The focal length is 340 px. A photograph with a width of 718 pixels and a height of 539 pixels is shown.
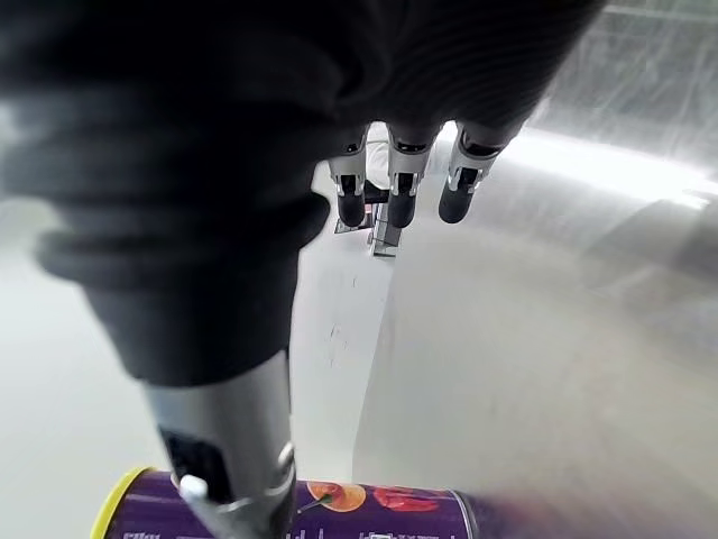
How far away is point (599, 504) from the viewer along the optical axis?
15.3 centimetres

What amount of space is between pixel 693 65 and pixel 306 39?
0.623 feet

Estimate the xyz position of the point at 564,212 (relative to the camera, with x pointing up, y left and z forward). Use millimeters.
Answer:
(42, -129, 204)

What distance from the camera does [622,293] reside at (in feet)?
0.52

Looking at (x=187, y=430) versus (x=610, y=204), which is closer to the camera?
(x=187, y=430)

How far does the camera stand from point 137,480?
19.8cm

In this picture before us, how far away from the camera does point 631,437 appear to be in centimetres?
14.4

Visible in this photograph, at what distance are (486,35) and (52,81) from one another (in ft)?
0.22

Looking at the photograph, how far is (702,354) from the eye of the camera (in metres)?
0.12

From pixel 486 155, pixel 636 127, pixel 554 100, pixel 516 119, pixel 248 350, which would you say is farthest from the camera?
pixel 554 100

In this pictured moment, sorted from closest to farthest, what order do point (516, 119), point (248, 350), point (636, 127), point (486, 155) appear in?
point (248, 350)
point (516, 119)
point (486, 155)
point (636, 127)

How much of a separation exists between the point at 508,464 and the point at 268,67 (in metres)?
0.25

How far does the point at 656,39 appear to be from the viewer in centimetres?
15.9

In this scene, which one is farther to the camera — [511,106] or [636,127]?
[636,127]

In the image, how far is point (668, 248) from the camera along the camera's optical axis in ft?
0.47

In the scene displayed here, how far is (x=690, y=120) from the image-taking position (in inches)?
5.56

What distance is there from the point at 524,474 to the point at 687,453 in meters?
0.10

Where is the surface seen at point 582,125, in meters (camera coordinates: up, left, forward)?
(0.093, -0.138, 0.202)

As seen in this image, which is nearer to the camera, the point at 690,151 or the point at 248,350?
the point at 248,350

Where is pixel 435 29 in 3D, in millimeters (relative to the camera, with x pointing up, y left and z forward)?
(45, -15, 61)

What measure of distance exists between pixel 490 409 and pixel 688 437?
0.12 metres

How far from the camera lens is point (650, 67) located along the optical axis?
0.529 ft
